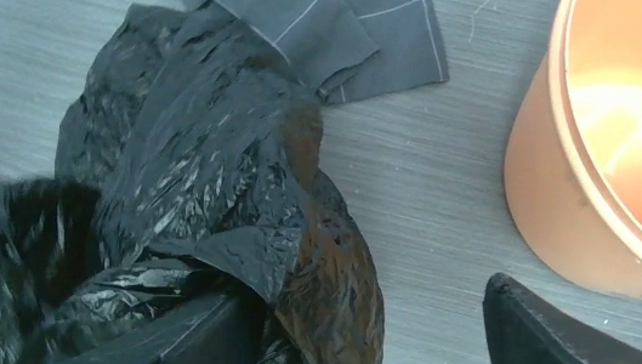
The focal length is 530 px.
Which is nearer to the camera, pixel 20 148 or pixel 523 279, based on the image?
pixel 523 279

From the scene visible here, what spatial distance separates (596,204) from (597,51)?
0.244 metres

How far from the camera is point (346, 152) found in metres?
0.500

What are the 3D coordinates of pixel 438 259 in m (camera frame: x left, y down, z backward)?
(-0.107, 0.070, -0.464)

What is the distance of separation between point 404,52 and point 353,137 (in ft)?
0.313

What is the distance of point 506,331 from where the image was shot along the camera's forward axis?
0.379 feet

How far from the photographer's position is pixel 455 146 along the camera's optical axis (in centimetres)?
48.4

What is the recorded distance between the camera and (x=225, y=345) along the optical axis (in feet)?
0.371

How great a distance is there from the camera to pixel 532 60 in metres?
0.491

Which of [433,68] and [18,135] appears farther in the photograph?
[18,135]

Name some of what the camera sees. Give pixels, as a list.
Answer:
- trash bin [537,200]

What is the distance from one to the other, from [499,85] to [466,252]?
16.3 cm

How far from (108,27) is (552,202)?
472 mm

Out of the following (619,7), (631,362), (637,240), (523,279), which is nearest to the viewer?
(631,362)

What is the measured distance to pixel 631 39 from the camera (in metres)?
0.402

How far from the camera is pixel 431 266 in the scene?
1.521 ft

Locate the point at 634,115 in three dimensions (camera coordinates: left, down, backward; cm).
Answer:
(-29.2, -6.2, -46.2)

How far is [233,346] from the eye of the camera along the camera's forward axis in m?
0.120
